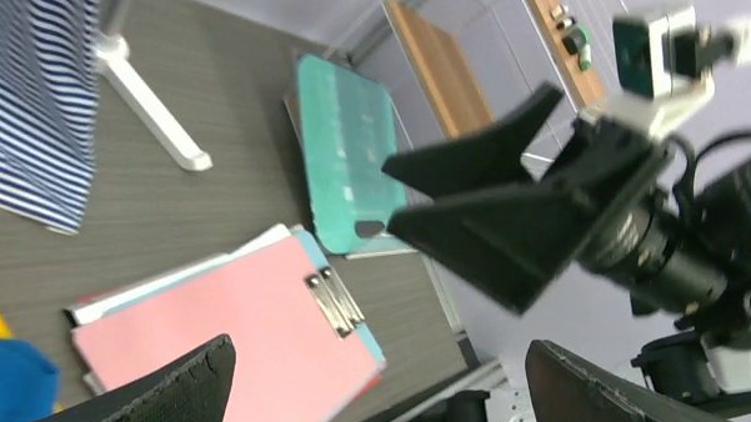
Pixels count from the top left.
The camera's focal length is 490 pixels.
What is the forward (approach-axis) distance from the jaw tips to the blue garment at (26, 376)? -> Around 9.7 cm to go.
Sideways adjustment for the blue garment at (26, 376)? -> From here, 26.9 cm left.
